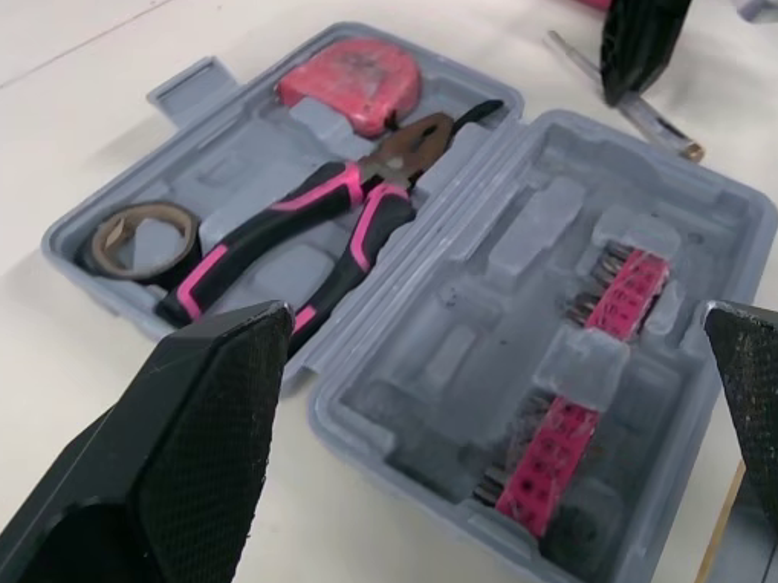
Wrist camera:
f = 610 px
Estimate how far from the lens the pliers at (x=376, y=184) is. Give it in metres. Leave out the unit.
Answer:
0.272
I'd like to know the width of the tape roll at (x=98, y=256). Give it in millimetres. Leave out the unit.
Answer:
44
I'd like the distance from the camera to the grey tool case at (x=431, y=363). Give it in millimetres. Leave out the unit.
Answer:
228
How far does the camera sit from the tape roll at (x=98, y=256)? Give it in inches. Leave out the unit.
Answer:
9.4
